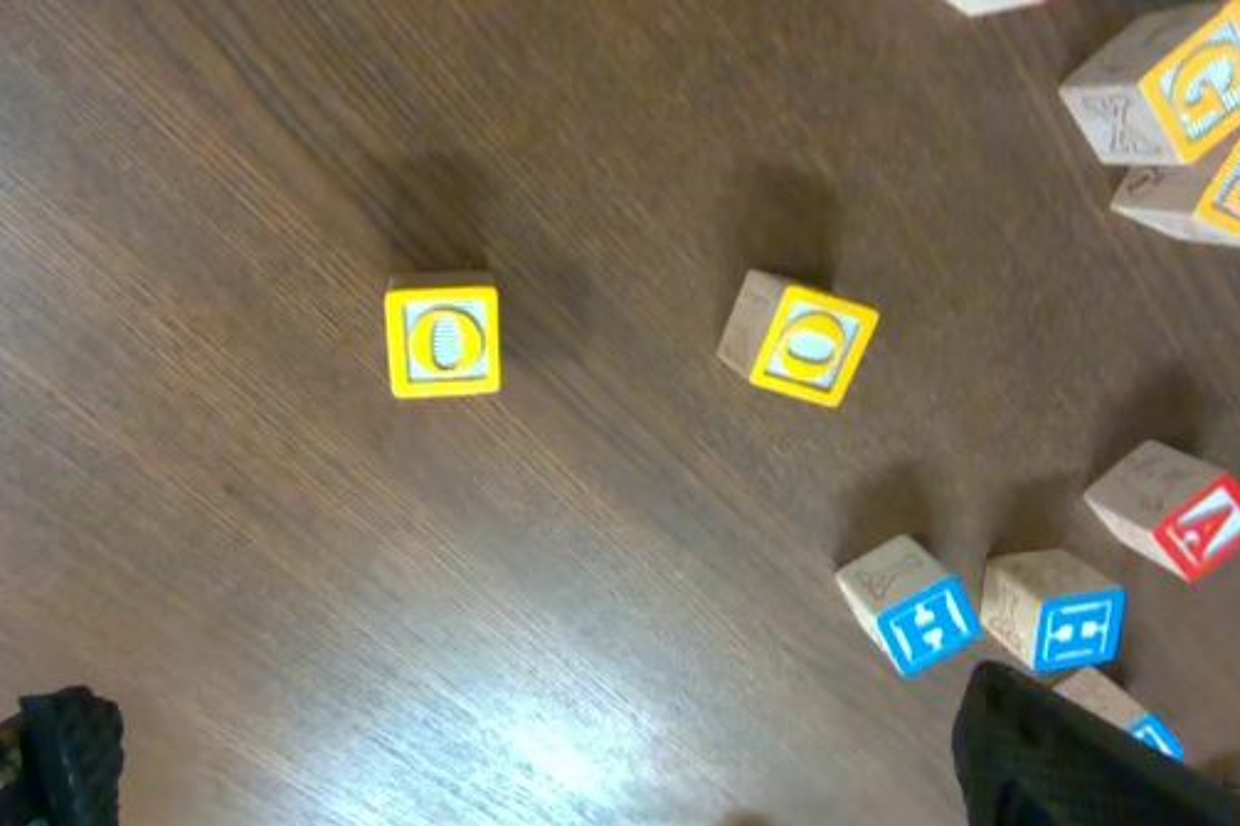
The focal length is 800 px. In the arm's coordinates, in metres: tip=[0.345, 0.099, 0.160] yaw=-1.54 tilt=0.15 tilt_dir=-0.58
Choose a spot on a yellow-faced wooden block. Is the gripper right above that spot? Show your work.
Yellow-faced wooden block: pixel (444, 331)
Going straight down, the gripper lands at: (469, 402)
Gap right in the image ≈ -0.007 m
Gap up in the image ≈ 0.020 m
Image right, in the arm's axes = (cos(yaw), sin(yaw)) = (cos(-1.54), sin(-1.54)) = (0.031, -1.000)
Image up, in the arm's axes = (-sin(yaw), cos(yaw)) = (1.000, 0.031)
Move = gap right · image right + gap up · image up = -0.007 · (0.031, -1.000) + 0.020 · (1.000, 0.031) = (0.020, 0.008) m
Target = tip + move = (0.345, 0.099) + (0.020, 0.008) = (0.365, 0.107) m
Length of the move = √(0.020² + 0.008²) = 0.022 m
Lined up (within 0.02 m)? 0.022 ≥ 0.02, so no
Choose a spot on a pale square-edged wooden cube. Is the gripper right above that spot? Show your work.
Pale square-edged wooden cube: pixel (1167, 501)
Going straight down, the gripper lands at: (469, 402)
Gap right in the image ≈ 0.233 m
Gap up in the image ≈ -0.039 m
Image right, in the arm's axes = (cos(yaw), sin(yaw)) = (cos(-1.54), sin(-1.54)) = (0.031, -1.000)
Image up, in the arm's axes = (-sin(yaw), cos(yaw)) = (1.000, 0.031)
Move = gap right · image right + gap up · image up = 0.233 · (0.031, -1.000) + (-0.039) · (1.000, 0.031) = (-0.032, -0.234) m
Target = tip + move = (0.345, 0.099) + (-0.032, -0.234) = (0.313, -0.135) m
Length of the move = √((-0.032)² + (-0.234)²) = 0.236 m
Lined up (within 0.02 m)? 0.236 ≥ 0.02, so no
